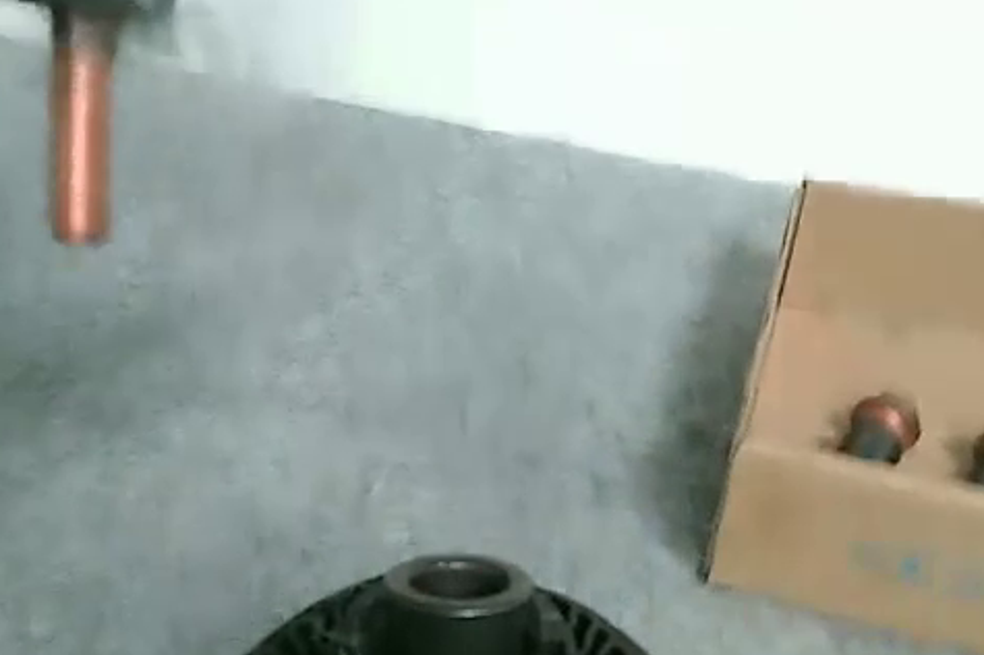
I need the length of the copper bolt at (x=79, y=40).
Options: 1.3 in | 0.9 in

1.3 in

